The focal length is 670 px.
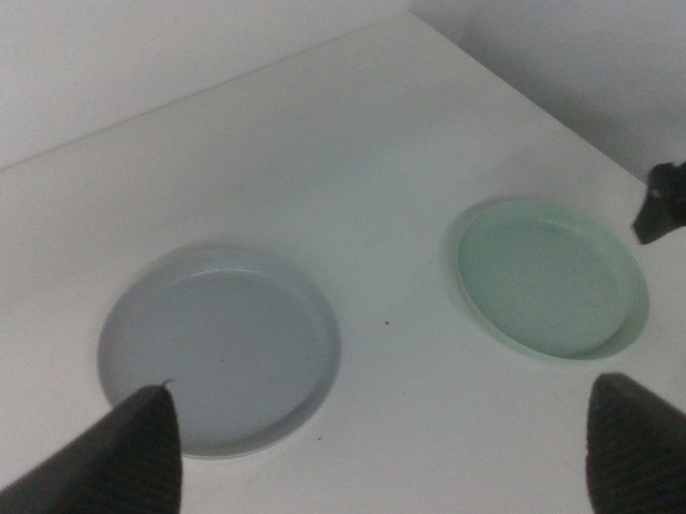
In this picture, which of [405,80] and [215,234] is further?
[405,80]

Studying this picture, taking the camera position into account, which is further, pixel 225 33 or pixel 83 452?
pixel 225 33

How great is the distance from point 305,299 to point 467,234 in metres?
0.178

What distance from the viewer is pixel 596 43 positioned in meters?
0.880

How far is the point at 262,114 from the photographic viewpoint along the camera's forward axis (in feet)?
2.433

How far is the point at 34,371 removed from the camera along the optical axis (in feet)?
1.733

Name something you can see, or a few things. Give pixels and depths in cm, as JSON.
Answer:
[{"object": "grey-blue bowl", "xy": [220, 347], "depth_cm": 55.7}, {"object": "pale mint green bowl", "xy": [554, 277], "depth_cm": 64.4}]

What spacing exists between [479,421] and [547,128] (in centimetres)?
39.8

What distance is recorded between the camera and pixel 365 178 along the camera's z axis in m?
0.701

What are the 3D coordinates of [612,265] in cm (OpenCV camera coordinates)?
(26.8, 0.9, 66.0)

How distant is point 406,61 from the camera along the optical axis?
2.730 ft

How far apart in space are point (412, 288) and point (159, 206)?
9.93 inches

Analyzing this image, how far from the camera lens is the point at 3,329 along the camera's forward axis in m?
0.547

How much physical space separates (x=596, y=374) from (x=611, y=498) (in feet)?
1.687

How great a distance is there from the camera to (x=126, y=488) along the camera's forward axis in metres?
0.097

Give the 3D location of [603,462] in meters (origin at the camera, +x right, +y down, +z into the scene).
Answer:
(0.043, 0.034, 0.109)

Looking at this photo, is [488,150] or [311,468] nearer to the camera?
[311,468]

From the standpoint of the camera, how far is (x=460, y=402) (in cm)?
55.2
